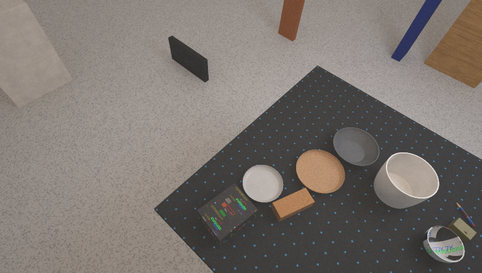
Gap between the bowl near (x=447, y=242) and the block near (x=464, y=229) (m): 0.05m
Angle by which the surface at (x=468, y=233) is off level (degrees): 2°
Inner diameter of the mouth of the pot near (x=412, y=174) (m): 0.17m
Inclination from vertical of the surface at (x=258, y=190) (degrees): 90°
